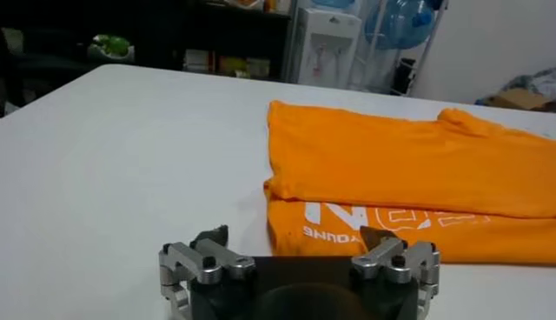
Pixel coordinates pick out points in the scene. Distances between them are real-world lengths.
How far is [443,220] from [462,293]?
0.075 meters

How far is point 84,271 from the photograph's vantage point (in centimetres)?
18.9

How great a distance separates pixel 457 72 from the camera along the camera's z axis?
2.099 metres

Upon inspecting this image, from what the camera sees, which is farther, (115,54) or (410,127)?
(115,54)

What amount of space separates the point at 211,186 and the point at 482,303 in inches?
9.51

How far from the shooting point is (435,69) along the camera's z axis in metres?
2.073

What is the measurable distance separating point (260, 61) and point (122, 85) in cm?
142.3

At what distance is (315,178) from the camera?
11.89 inches

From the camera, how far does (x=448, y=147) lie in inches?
16.32

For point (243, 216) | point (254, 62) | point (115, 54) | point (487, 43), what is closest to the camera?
point (243, 216)

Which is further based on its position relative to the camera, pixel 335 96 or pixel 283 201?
pixel 335 96

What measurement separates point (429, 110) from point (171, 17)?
39.93 inches

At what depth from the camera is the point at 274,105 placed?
45.3cm

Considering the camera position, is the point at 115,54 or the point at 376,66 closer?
the point at 115,54

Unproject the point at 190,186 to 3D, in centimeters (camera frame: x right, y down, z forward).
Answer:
(-8.6, 2.4, 27.7)

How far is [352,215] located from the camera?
0.263 m

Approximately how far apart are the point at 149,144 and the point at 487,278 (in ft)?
1.154

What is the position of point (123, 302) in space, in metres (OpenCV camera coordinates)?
(-0.097, 0.087, 0.176)

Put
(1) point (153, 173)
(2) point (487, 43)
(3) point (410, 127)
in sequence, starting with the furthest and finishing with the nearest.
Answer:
1. (2) point (487, 43)
2. (3) point (410, 127)
3. (1) point (153, 173)

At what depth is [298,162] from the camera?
32.5 cm

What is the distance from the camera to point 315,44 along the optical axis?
1531mm

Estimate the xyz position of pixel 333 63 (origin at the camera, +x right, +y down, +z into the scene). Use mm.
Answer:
(303, -555, 1609)

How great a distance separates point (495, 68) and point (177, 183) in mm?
2607
